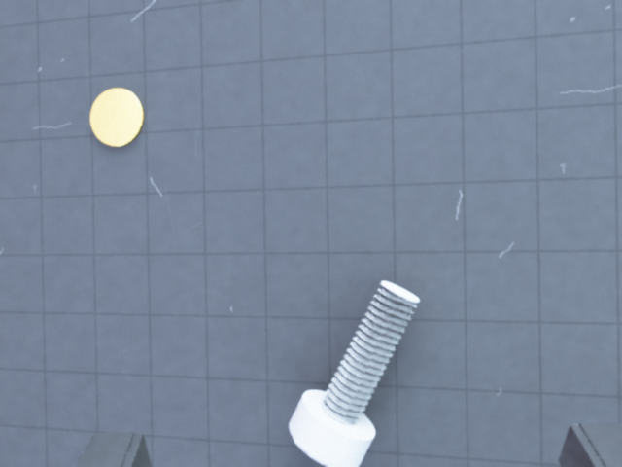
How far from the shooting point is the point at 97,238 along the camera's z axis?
22.2 centimetres

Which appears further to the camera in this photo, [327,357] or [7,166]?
[7,166]

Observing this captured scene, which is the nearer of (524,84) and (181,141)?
(524,84)

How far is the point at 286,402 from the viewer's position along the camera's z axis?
0.674ft

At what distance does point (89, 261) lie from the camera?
223mm

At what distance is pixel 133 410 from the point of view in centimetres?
21.9

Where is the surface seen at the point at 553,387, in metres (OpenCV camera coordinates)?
(0.092, 0.058, 0.185)

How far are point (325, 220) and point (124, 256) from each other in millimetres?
92

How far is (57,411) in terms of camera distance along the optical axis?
227 millimetres

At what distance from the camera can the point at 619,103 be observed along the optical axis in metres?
0.179

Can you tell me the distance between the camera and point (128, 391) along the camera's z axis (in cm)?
22.0

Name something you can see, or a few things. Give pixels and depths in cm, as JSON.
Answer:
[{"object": "bolt", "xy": [353, 385], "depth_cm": 17.8}, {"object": "coin", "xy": [117, 117], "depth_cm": 21.7}]

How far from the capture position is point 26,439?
230 mm

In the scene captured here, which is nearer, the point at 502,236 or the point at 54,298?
the point at 502,236

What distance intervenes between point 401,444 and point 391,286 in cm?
6.8

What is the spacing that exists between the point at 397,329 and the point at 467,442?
58 mm

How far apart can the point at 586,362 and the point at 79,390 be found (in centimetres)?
21.5

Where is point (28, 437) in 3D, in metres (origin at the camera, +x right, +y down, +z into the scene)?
(-0.133, 0.096, 0.230)
